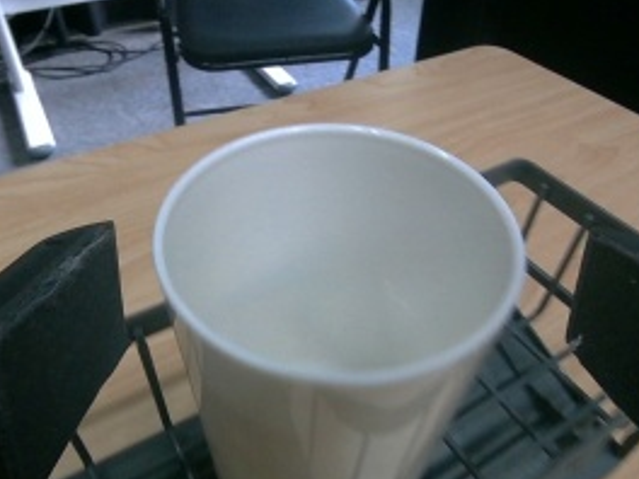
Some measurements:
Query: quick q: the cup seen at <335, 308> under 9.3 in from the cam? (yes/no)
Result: yes
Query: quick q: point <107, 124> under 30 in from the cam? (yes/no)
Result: no
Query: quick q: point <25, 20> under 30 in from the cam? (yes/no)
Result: no
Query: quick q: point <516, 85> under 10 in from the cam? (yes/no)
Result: no
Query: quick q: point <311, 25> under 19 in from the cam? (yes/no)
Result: no
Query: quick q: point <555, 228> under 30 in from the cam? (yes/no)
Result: yes
